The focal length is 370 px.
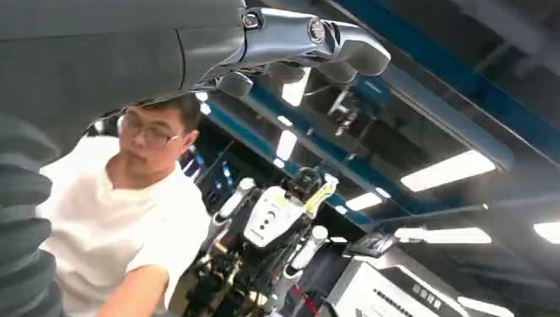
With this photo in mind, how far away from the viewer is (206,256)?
7.919ft

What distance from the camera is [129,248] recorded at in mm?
921

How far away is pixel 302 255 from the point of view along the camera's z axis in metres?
2.195

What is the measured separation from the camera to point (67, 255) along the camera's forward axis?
94.2cm

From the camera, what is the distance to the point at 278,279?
220.2 centimetres

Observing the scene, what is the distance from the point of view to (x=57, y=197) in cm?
97.7

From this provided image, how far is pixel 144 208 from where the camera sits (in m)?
0.959
